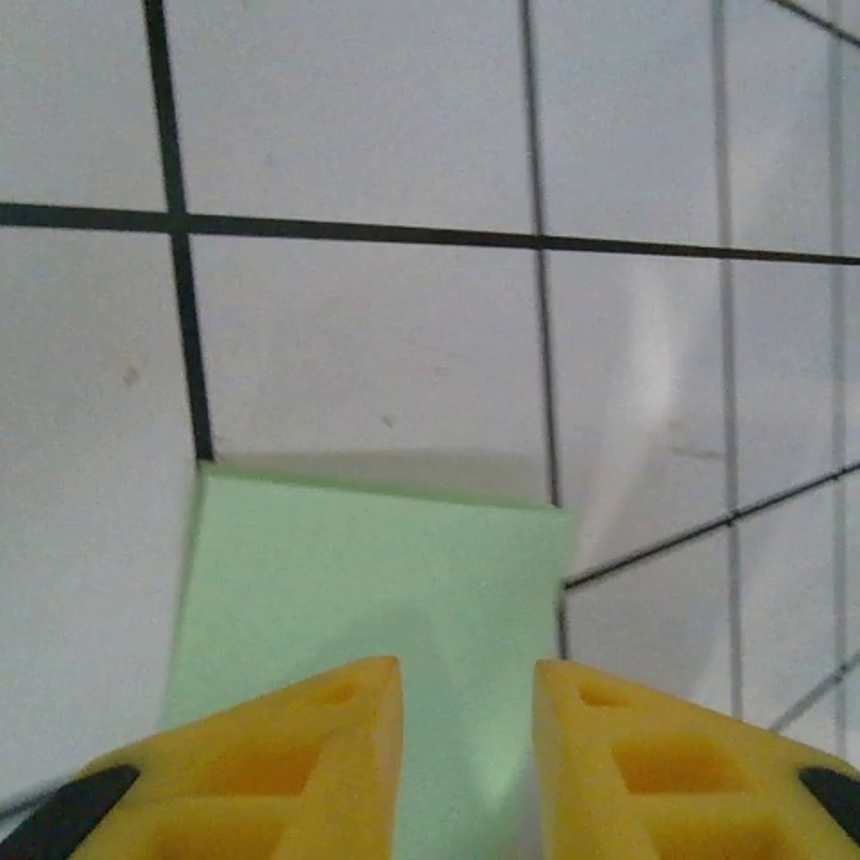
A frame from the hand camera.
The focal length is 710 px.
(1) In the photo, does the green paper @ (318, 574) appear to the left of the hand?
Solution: yes
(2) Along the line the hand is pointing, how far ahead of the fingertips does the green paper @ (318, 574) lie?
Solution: 0.057 metres
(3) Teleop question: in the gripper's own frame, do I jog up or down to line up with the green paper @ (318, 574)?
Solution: down
